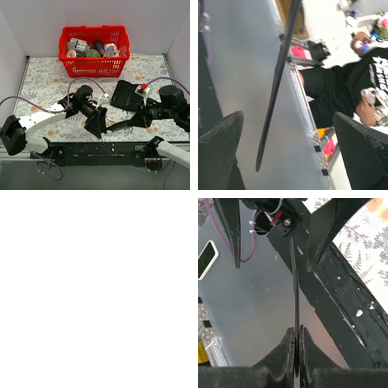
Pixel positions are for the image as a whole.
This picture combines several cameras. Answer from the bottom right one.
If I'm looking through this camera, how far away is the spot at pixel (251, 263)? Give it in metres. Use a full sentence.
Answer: In camera coordinates, the spot at pixel (251, 263) has a depth of 0.634 metres.
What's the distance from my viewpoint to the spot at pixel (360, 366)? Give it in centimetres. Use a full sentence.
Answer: In this image, the depth of the spot at pixel (360, 366) is roughly 41.6 centimetres.
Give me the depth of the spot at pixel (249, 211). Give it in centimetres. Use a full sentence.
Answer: The distance from the camera to the spot at pixel (249, 211) is 65.5 centimetres.
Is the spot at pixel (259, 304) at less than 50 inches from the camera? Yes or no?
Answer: Yes
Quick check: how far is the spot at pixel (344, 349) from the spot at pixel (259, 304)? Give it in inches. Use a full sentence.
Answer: The vector from the spot at pixel (344, 349) to the spot at pixel (259, 304) has a length of 11.2 inches.
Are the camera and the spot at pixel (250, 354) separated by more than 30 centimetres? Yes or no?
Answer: Yes
